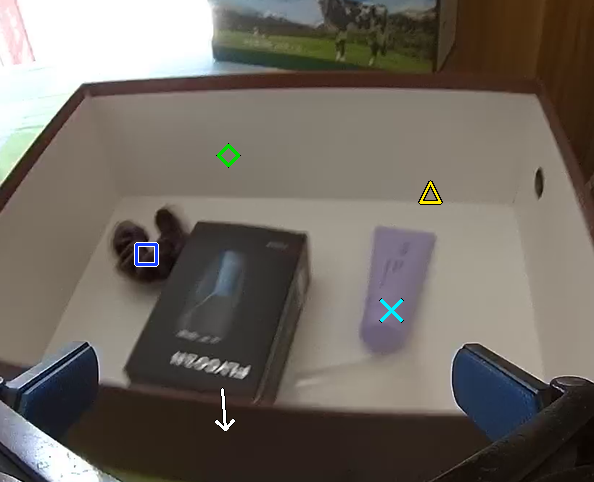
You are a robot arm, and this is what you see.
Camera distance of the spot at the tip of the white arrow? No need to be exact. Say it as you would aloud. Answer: Eight inches.
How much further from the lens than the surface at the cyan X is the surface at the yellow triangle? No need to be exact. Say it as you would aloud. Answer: Three inches.
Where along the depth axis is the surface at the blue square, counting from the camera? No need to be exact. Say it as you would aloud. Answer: Fourteen inches.
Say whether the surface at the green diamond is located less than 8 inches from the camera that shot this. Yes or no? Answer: No.
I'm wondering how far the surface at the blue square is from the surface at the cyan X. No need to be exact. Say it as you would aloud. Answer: Seven inches.
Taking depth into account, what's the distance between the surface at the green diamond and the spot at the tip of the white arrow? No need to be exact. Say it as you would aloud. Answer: Ten inches.
